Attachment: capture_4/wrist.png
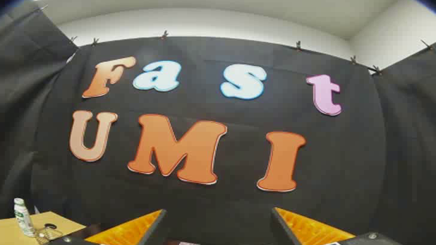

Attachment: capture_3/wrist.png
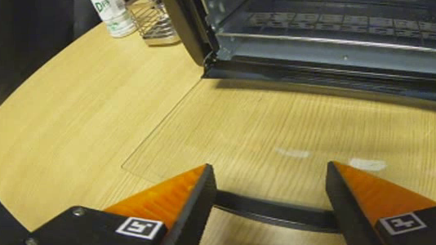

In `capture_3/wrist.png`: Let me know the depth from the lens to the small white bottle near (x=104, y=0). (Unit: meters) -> ~0.476 metres.
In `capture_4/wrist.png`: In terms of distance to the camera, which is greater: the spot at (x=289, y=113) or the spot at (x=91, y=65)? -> The spot at (x=91, y=65).
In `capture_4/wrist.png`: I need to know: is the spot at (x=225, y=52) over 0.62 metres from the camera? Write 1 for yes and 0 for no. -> 1
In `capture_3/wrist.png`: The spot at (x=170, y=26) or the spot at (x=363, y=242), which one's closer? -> The spot at (x=363, y=242).
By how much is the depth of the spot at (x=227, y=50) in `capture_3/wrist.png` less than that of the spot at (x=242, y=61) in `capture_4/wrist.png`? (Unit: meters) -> 0.582 metres.
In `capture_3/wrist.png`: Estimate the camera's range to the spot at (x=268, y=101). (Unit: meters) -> ~0.279 metres.
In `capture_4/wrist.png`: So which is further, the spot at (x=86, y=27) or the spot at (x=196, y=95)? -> The spot at (x=86, y=27).
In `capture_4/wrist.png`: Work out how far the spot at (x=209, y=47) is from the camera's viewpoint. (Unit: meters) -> ~0.921 metres.
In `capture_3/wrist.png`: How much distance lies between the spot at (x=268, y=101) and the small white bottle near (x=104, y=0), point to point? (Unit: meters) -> ~0.443 metres.
